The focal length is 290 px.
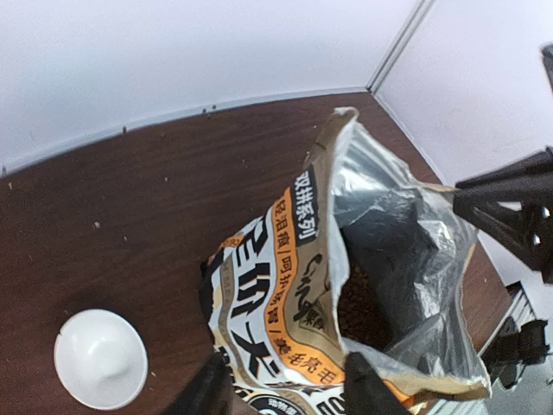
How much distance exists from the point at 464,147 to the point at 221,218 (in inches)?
24.41

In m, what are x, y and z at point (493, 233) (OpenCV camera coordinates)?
(0.142, 0.012, 0.161)

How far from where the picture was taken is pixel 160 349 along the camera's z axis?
338 mm

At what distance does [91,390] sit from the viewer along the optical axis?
0.831 ft

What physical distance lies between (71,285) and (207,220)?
9.35 inches

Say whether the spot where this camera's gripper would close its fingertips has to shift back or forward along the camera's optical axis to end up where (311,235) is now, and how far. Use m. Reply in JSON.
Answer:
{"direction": "forward", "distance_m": 0.056}

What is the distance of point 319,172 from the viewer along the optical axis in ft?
0.520

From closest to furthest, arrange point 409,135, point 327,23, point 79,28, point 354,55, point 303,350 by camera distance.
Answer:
point 303,350 < point 79,28 < point 327,23 < point 354,55 < point 409,135

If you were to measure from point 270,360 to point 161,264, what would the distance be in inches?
11.62

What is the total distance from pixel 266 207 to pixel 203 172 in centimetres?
12.6

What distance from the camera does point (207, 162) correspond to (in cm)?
50.2

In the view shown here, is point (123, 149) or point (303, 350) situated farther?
point (123, 149)

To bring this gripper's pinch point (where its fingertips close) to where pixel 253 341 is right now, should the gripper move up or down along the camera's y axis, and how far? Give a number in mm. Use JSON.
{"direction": "down", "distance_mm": 24}

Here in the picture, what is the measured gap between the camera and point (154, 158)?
475mm

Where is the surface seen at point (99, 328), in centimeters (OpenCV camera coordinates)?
(-22.8, 13.9, 29.4)

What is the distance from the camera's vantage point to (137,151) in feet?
1.548

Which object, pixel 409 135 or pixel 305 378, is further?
pixel 409 135

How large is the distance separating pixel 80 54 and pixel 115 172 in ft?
0.694

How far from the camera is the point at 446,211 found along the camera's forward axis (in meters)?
0.184

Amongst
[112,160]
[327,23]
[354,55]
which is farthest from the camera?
[354,55]

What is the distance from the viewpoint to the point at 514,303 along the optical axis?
0.557 meters

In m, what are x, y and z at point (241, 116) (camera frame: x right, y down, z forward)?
(-0.088, -0.209, 0.582)

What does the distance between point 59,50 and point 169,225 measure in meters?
0.337

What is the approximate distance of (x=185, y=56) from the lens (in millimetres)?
451

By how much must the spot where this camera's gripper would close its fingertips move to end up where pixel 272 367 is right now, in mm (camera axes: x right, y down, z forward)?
(-7, 33, 57)

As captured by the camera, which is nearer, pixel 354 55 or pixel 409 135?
pixel 354 55

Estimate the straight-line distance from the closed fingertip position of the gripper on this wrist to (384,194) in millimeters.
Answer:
150
